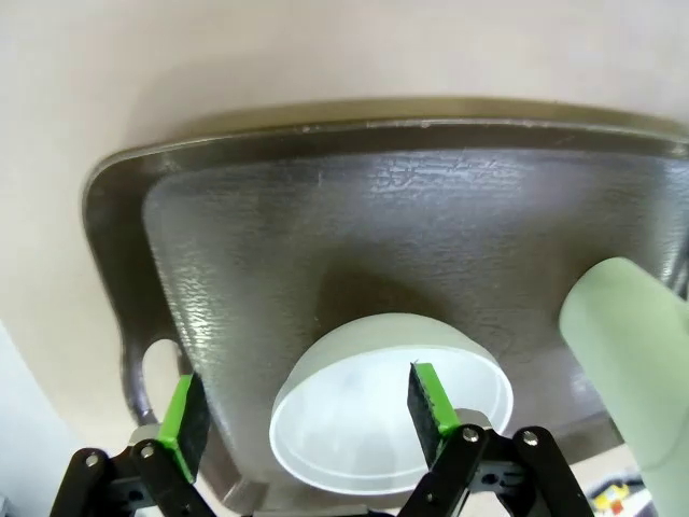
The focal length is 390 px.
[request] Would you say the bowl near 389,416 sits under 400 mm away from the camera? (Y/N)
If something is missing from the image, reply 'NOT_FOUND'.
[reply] Y
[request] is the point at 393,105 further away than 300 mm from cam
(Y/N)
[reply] N
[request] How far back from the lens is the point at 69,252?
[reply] about 174 mm
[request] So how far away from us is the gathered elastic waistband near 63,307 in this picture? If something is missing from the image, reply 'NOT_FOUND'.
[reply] NOT_FOUND
